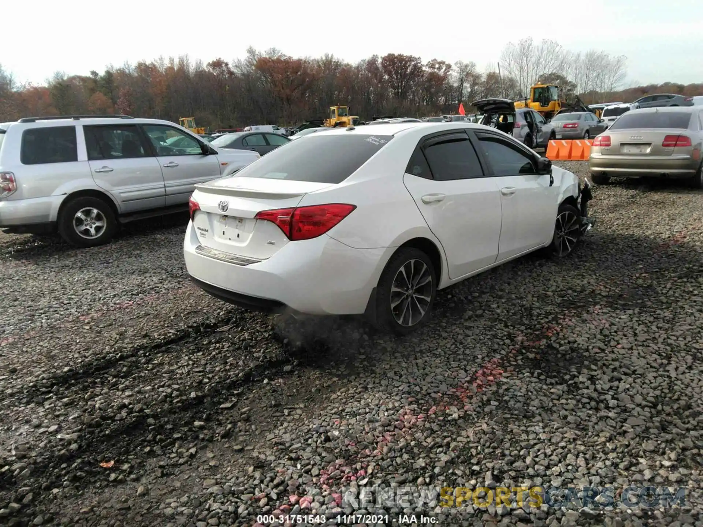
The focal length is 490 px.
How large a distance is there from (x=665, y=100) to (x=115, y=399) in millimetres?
32819

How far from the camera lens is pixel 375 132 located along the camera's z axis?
4.25 m

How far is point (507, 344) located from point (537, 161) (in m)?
2.41

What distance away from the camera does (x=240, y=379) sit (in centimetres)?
343

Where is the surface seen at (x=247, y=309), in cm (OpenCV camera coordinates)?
(-85, 38, 402)

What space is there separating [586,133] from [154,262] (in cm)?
2147

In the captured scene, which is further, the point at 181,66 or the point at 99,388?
the point at 181,66

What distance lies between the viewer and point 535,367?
135 inches

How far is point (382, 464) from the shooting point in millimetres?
2561

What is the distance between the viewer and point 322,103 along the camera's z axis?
76625 millimetres

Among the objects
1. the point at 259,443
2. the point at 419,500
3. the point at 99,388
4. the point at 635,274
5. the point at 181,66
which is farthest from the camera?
the point at 181,66

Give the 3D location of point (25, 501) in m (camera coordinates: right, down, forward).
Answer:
(-1.59, 1.16, 2.38)

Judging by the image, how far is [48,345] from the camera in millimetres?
4059

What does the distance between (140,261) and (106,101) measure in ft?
245

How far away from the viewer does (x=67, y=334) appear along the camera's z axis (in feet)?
14.0

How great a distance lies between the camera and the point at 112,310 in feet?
15.8

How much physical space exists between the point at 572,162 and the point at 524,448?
14106 mm

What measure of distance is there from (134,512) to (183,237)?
596cm

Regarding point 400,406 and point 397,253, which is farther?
point 397,253

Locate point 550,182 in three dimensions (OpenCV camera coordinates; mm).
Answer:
(2188, -893, 5383)

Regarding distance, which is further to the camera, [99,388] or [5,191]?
[5,191]

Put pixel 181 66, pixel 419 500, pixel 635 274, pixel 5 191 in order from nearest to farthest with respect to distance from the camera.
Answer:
pixel 419 500
pixel 635 274
pixel 5 191
pixel 181 66

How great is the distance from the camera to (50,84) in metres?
64.8
